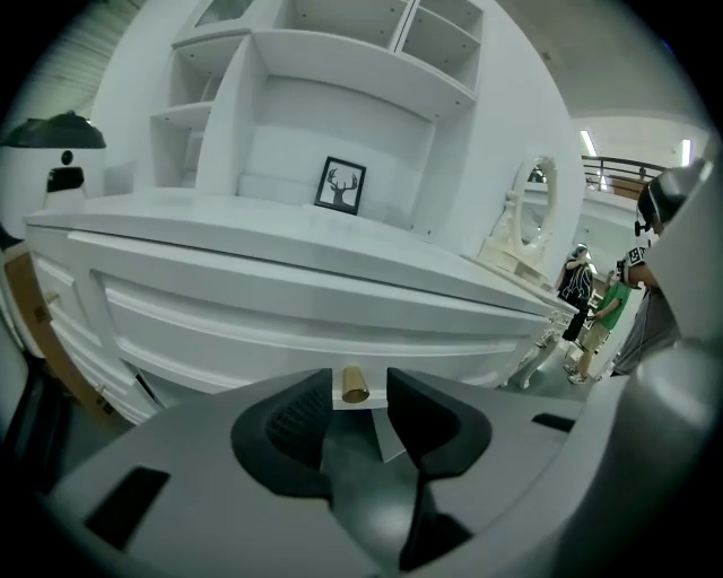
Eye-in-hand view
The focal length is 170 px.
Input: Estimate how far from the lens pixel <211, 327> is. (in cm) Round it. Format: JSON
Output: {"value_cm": 10}
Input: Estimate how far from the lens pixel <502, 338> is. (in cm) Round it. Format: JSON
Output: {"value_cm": 17}
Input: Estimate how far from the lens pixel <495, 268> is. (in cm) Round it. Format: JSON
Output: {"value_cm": 68}
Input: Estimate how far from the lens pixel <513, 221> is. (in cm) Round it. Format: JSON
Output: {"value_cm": 78}
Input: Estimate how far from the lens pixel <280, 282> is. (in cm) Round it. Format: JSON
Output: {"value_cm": 9}
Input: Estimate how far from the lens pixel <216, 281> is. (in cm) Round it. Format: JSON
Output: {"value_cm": 8}
